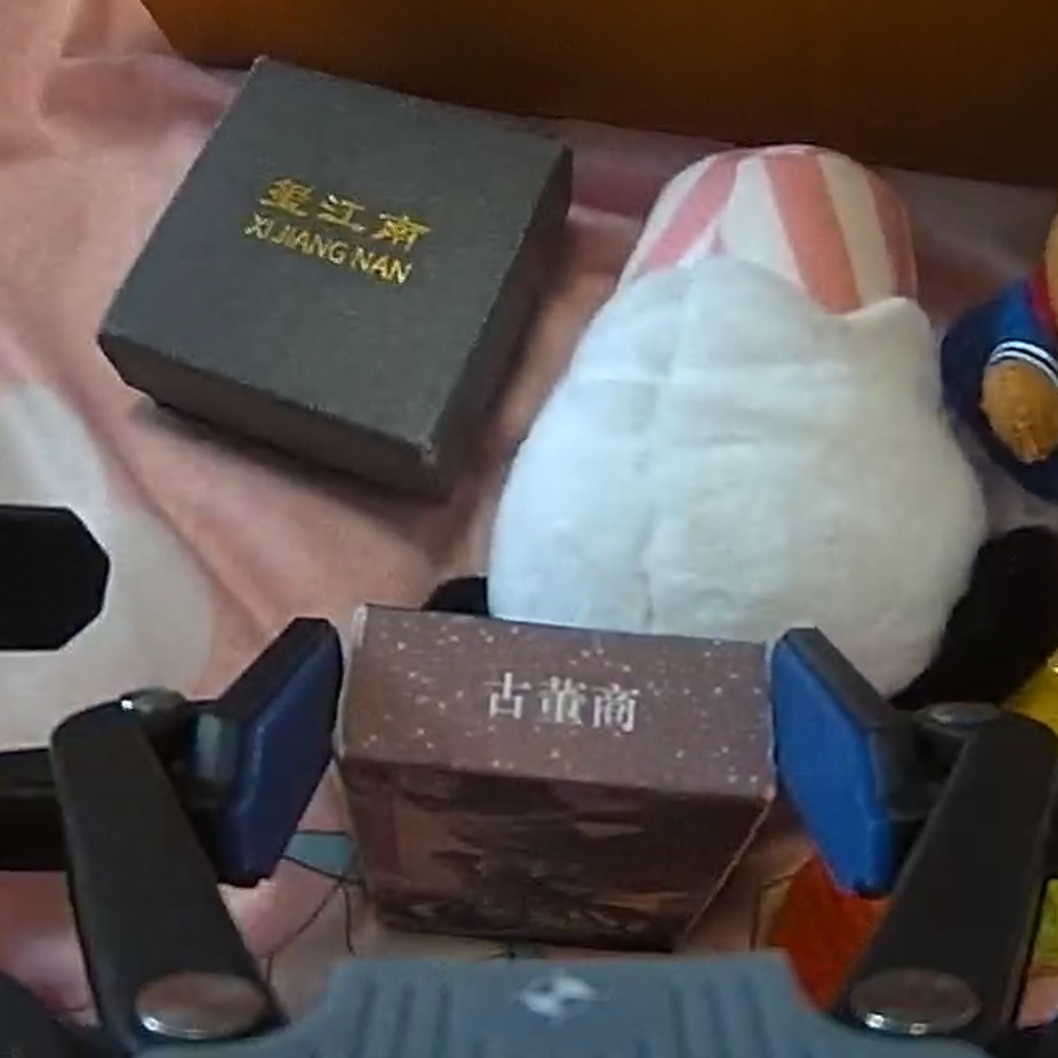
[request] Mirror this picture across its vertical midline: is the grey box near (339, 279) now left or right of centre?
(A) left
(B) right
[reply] (B) right
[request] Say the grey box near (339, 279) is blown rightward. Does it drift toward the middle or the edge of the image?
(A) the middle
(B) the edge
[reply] (A) the middle
